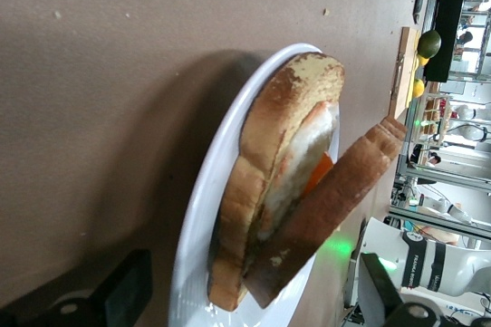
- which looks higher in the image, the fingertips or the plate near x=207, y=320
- The fingertips.
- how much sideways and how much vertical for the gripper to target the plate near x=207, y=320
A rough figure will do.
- Left by 0.03 m and down by 0.04 m.
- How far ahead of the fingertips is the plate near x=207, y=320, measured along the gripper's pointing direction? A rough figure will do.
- 0.02 m.
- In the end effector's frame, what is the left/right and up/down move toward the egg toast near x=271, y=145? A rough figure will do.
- Right by 0.01 m and up by 0.06 m.
